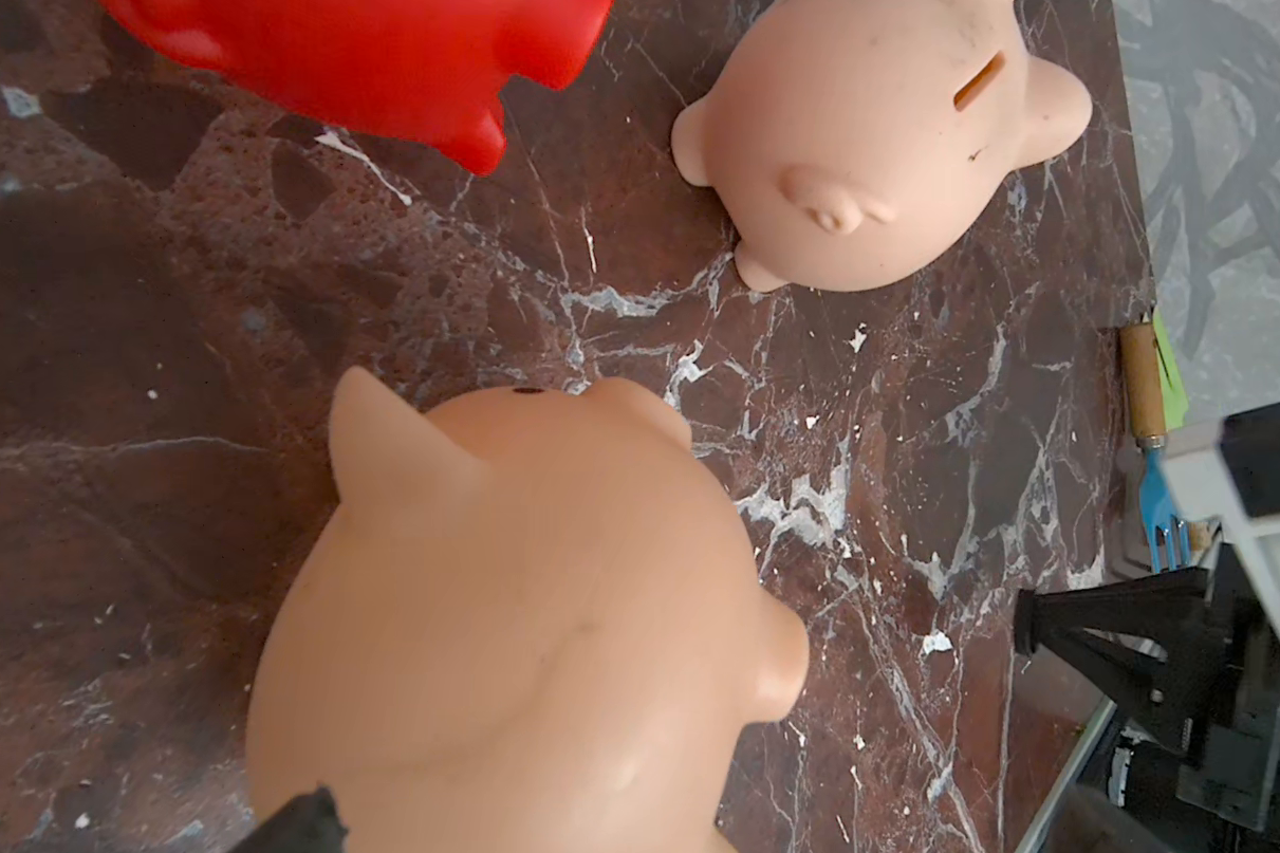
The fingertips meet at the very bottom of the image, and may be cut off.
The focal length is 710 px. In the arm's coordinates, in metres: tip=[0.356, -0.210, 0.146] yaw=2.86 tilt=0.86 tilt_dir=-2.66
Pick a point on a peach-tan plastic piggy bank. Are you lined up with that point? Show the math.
Peach-tan plastic piggy bank: at (880, 100)
Spot straight below the gripper: (566, 758)
Offset right in the image ≈ 0.105 m
Offset up in the image ≈ 0.147 m
Image right, in the arm's axes = (cos(yaw), sin(yaw)) = (cos(2.86), sin(2.86)) = (-0.961, 0.278)
Image up, in the arm's axes = (-sin(yaw), cos(yaw)) = (-0.278, -0.961)
Move = offset right × image right + offset up × image up = 0.105 × (-0.961, 0.278) + 0.147 × (-0.278, -0.961) = (-0.142, -0.112) m
Goal = tip + move = (0.356, -0.210) + (-0.142, -0.112) = (0.214, -0.322) m
Length of the move = √((-0.142)² + (-0.112)²) = 0.181 m
Lined up (within 0.02 m)? 0.181 ≥ 0.02, so no
